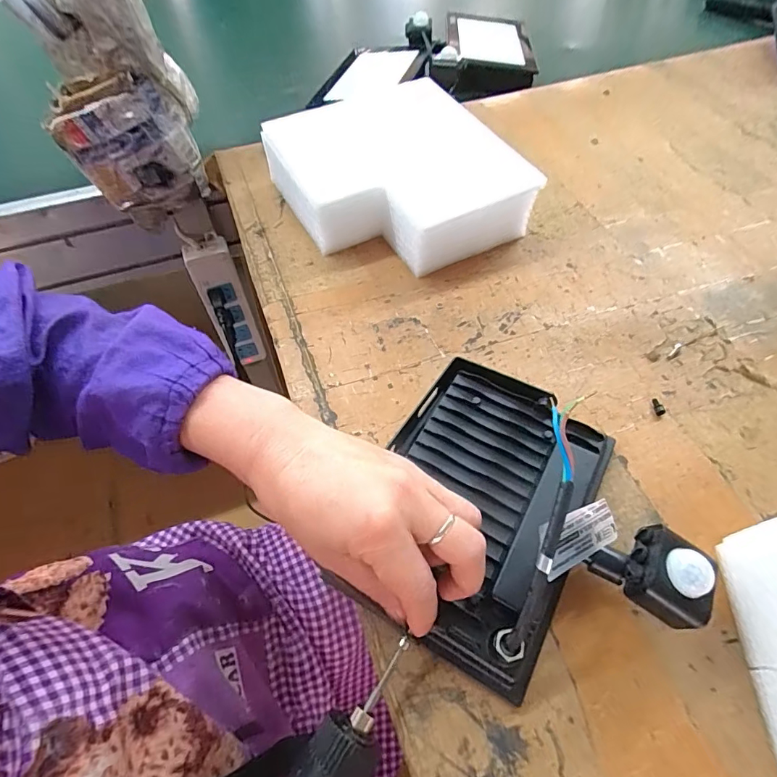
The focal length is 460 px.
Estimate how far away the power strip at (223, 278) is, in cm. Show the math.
Endpoints: (191, 238), (244, 366)
Actual size: about 20.1 cm
Size in pixels = sqrt((244 - 191)^2 + (366 - 238)^2) = 139 px
Distance = focal length * actual size / size in pixels = 460 * 20.1 / 139 = 66.5 cm
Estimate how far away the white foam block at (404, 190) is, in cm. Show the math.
Endpoints: (297, 219), (523, 157)
Actual size: about 23.4 cm
Size in pixels = sqrt((523 - 297)^2 + (219 - 157)^2) = 234 px
Distance = focal length * actual size / size in pixels = 460 * 23.4 / 234 = 46.0 cm
